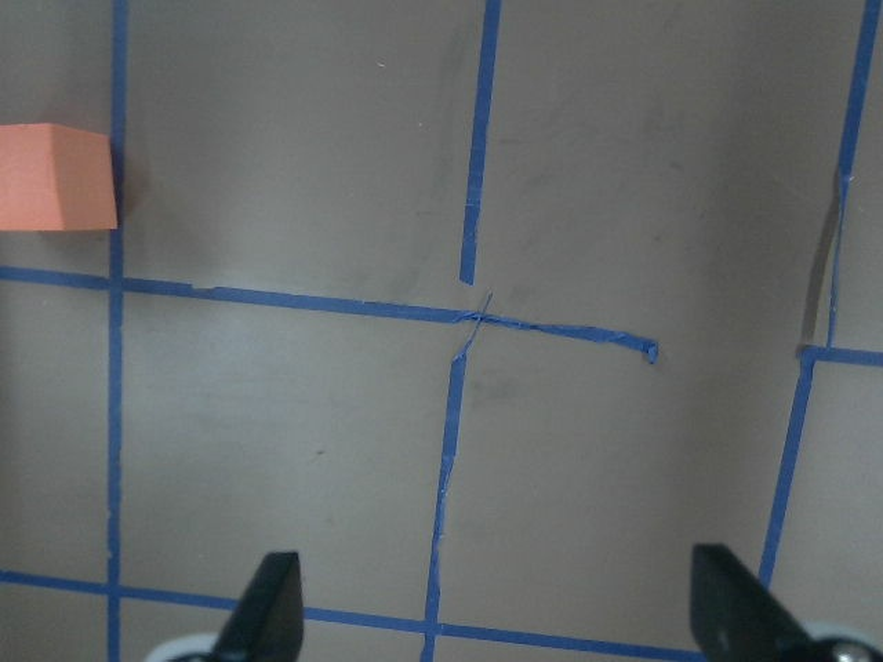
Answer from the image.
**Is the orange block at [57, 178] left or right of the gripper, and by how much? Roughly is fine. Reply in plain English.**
Roughly 25 cm to the left for the orange block at [57, 178].

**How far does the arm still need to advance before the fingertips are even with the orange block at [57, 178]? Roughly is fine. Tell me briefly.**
Around 23 cm to go.

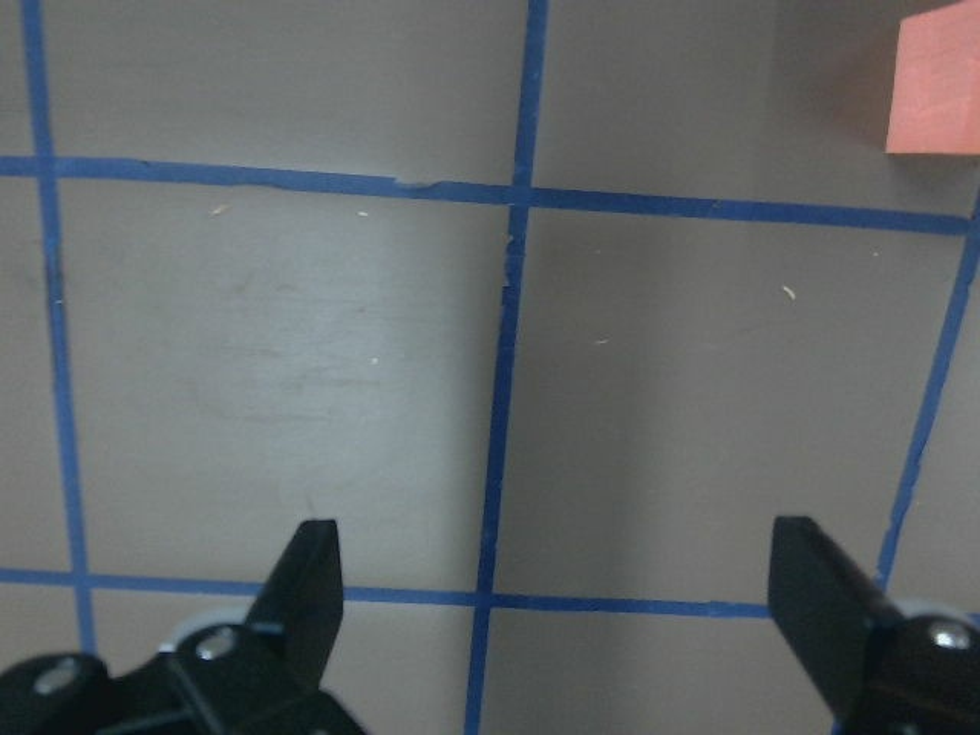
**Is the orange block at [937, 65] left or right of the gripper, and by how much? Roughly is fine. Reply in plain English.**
Roughly 18 cm to the right for the orange block at [937, 65].

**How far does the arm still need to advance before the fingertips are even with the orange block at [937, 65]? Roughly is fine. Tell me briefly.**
Around 20 cm to go.

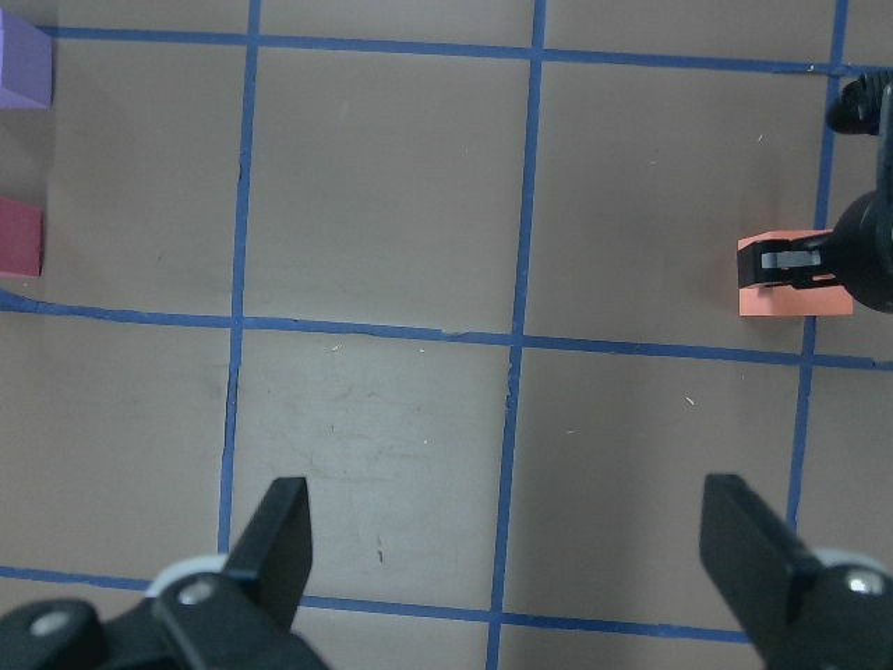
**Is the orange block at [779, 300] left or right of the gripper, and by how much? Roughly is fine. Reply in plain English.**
Roughly 22 cm to the right for the orange block at [779, 300].

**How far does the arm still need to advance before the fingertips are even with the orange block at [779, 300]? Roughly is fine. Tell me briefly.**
Around 34 cm to go.

